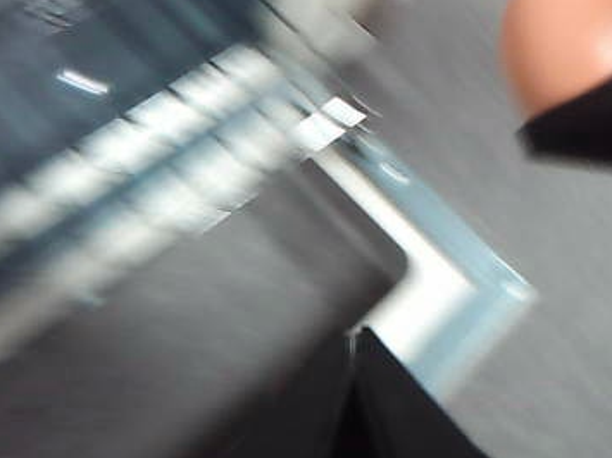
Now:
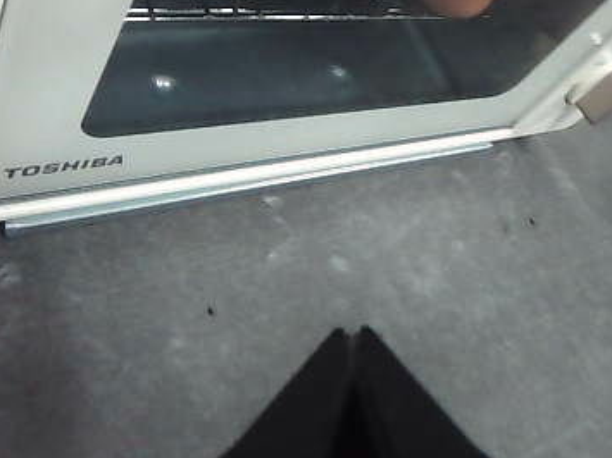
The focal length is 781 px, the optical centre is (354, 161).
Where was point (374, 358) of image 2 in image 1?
on the gripper
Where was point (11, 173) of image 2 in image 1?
out of view
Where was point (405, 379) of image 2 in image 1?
on the gripper
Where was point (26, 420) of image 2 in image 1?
out of view
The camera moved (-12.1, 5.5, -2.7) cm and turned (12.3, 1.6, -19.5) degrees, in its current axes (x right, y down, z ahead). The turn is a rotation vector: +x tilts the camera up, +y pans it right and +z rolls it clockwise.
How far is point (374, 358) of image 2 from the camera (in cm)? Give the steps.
In image 1: it moves with the camera, so can't triangulate
Depth by eye ≈ 10.7 cm
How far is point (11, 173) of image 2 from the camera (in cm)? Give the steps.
In image 1: out of view, so can't triangulate
Depth by eye ≈ 25.9 cm
